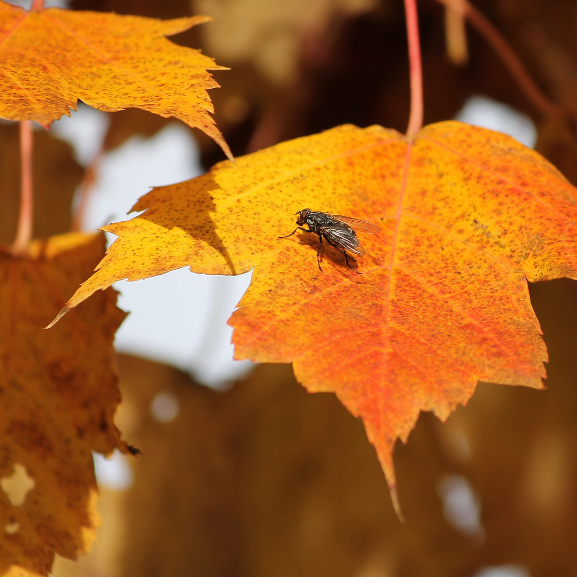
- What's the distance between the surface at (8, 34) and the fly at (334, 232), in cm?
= 3.7
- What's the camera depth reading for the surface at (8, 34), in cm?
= 9.0
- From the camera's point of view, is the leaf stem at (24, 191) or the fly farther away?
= leaf stem
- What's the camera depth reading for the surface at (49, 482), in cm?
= 9.9
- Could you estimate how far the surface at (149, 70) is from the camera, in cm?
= 8.5
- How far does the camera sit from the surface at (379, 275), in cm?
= 8.5
